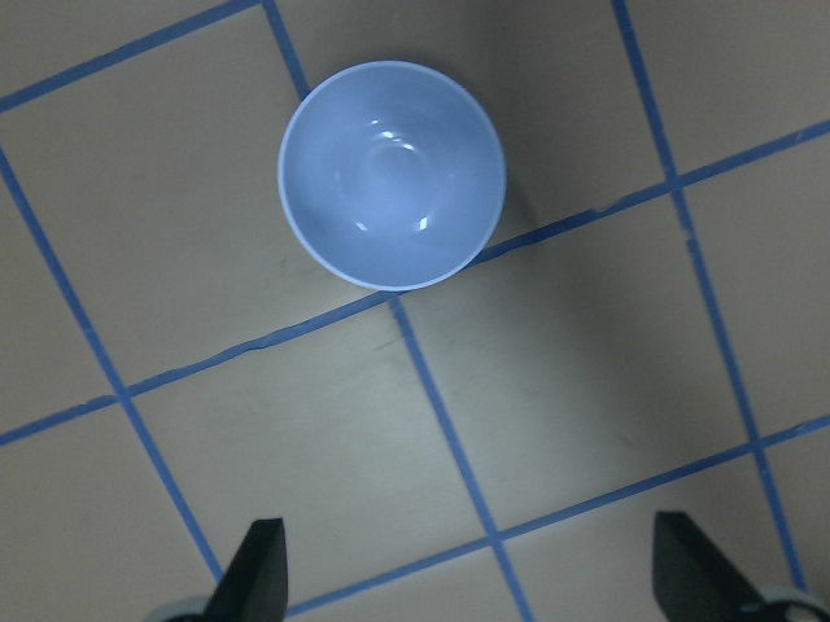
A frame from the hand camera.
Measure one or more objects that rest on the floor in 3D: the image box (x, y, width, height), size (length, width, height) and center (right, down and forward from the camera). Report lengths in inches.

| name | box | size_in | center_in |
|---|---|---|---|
| light blue bowl | [278, 61, 228, 229] | [5.9, 5.8, 2.5] | [-0.6, -3.7, 17.3] |

